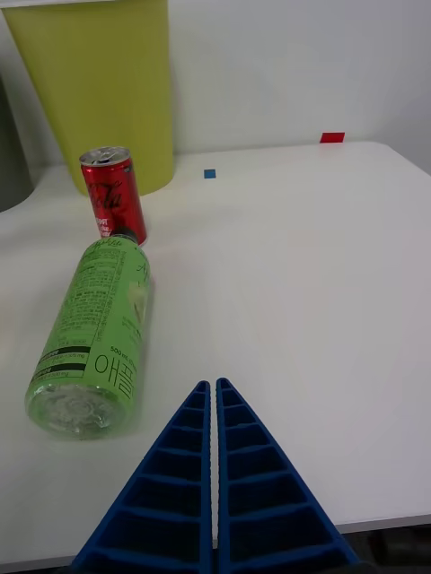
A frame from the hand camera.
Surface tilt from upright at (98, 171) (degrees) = 6
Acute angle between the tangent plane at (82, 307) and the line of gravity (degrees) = 87
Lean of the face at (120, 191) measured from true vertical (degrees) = 1
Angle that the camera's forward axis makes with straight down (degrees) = 50
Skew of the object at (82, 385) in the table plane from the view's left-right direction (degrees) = 90
